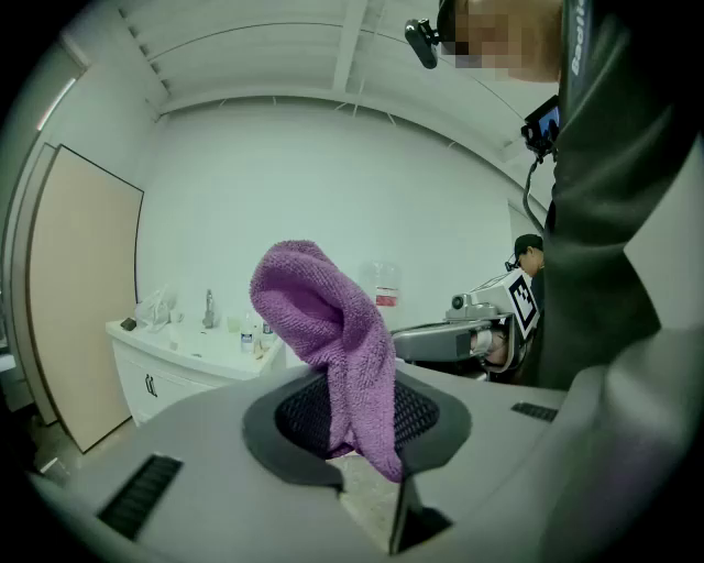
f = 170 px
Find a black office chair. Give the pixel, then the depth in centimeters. not in view
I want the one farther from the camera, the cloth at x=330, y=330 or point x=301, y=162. point x=301, y=162
